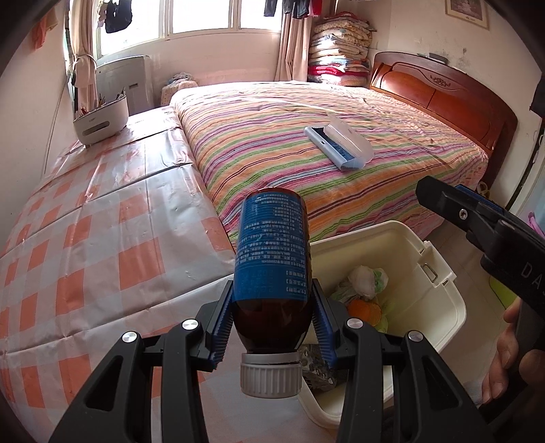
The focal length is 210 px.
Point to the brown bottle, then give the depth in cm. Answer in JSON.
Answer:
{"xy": [273, 273], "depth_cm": 9.4}

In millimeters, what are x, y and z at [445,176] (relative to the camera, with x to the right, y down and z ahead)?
(541, -174, 469)

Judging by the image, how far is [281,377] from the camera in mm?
75

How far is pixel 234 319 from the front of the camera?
0.320 ft

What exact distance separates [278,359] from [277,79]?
9.660ft

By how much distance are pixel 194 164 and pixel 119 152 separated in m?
0.261

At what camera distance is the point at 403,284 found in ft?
0.825

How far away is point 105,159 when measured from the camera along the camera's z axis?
377 mm

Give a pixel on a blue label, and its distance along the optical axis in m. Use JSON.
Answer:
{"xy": [271, 245], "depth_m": 0.101}

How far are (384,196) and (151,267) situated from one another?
0.367 metres

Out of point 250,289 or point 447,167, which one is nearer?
point 250,289

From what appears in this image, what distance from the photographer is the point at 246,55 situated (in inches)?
74.48

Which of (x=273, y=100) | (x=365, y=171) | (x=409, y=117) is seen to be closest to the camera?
(x=365, y=171)

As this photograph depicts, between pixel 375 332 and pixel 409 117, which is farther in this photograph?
pixel 409 117

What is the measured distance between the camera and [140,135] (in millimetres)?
468

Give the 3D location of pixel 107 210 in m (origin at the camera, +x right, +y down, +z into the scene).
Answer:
(-0.256, -0.033, 0.251)

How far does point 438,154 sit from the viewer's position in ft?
1.690

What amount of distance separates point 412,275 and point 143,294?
1.069ft

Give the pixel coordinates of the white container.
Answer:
(102, 117)

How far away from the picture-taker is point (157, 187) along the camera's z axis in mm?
289
